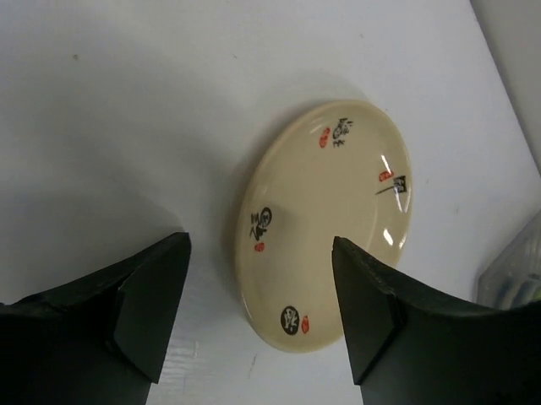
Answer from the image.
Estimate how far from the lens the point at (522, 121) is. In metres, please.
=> 0.416 m
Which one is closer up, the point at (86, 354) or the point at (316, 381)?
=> the point at (86, 354)
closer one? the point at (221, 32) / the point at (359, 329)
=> the point at (359, 329)
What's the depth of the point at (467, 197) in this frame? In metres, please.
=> 0.355 m
